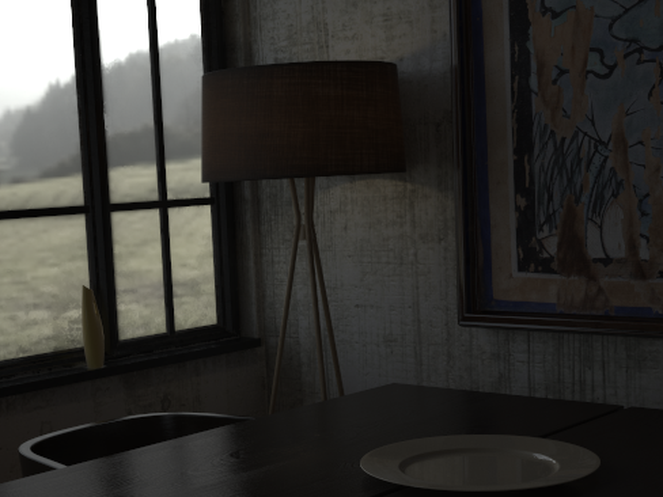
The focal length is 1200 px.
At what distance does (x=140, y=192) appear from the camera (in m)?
4.81

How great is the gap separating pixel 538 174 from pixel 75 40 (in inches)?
70.5

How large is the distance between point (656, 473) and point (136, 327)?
103 inches

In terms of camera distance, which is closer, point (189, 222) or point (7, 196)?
point (7, 196)

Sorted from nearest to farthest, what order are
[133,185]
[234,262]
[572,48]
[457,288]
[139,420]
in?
[139,420] → [572,48] → [457,288] → [133,185] → [234,262]

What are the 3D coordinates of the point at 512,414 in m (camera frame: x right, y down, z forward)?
(0.49, 0.46, 3.32)

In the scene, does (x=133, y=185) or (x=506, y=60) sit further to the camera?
(x=133, y=185)

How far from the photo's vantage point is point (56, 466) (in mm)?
2948

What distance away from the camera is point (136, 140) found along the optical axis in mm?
4793

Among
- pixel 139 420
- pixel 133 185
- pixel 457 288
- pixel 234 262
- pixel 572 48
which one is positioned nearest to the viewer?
pixel 139 420

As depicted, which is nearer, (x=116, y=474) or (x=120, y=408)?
(x=116, y=474)

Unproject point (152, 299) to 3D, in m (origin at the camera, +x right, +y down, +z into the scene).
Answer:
(-0.73, 0.21, 4.86)

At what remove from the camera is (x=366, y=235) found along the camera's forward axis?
15.8ft

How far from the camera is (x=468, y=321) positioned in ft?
14.4

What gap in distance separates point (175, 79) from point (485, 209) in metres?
1.43

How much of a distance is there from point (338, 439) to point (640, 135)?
1.58 m

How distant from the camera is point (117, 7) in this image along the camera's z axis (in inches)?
186

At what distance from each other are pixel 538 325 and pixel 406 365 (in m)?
0.70

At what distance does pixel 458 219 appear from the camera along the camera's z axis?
14.4 ft

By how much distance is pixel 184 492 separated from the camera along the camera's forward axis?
8.55ft

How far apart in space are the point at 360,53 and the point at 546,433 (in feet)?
7.00

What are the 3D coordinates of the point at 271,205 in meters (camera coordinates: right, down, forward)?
(-0.26, -0.18, 5.13)

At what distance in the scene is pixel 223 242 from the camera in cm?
514
